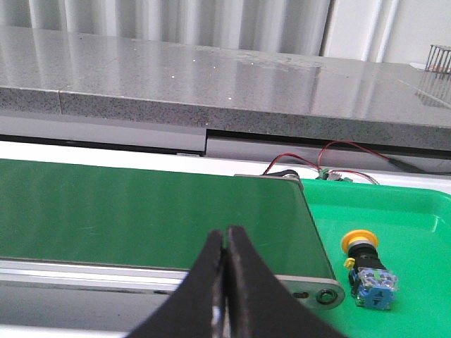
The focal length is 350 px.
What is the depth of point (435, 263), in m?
0.386
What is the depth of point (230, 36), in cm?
107.8
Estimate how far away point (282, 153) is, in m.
0.570
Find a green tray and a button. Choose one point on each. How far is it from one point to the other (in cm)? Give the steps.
Green tray: pixel (415, 212), depth ~ 46.8 cm
Button: pixel (368, 270), depth ~ 32.6 cm
Offset across the image ~ 12.6 cm
Depth offset = 46.8 - 32.6 = 14.2 cm
Straight-line distance = sqrt(offset across the image**2 + depth offset**2) = sqrt(12.6**2 + 14.2**2) = 19.0 cm
